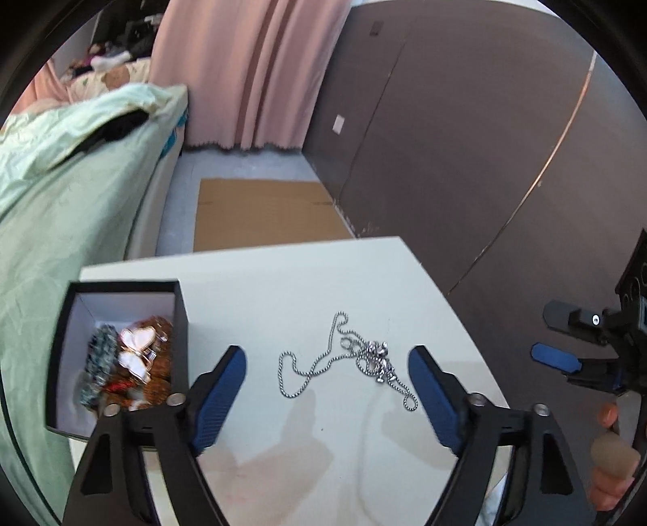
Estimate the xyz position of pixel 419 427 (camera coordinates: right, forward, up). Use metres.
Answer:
(0.087, 0.191, -0.136)

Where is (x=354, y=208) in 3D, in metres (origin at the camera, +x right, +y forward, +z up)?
(0.130, 1.097, 0.334)

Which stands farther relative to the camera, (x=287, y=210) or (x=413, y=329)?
(x=287, y=210)

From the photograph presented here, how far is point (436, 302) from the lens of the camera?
0.304m

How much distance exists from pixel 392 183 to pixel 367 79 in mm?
574

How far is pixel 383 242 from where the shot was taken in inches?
13.91

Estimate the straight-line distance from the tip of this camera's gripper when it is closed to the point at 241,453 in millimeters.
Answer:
110

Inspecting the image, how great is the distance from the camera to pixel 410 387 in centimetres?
21.8

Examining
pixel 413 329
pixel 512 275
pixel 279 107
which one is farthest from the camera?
pixel 279 107

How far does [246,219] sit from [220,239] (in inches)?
6.55

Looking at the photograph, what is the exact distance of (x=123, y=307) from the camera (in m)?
0.150

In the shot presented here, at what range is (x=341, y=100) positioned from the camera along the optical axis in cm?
107.5

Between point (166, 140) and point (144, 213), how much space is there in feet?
1.246

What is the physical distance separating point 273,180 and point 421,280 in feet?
3.778

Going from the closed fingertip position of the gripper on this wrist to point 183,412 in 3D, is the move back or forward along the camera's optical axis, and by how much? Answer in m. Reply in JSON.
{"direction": "back", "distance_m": 0.068}

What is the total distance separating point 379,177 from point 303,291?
2.667ft

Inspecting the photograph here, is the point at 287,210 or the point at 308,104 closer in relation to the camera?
the point at 287,210

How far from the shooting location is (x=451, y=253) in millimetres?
659

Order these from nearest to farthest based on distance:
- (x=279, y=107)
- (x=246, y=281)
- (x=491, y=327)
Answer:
(x=246, y=281), (x=491, y=327), (x=279, y=107)

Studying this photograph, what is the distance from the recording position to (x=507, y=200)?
0.471 metres

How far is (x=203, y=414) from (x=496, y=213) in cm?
68.4

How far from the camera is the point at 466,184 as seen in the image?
0.575 m

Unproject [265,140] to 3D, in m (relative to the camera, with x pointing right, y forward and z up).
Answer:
(-0.384, 1.378, 0.903)

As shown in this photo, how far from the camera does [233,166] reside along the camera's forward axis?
1.256 m

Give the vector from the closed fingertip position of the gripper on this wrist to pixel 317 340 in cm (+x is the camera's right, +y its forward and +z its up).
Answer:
(-0.7, 9.6, -2.0)

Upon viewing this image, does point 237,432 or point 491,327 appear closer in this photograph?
point 237,432

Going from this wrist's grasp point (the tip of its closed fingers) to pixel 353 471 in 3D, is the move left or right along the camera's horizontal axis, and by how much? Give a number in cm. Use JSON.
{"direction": "right", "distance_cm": 2.2}
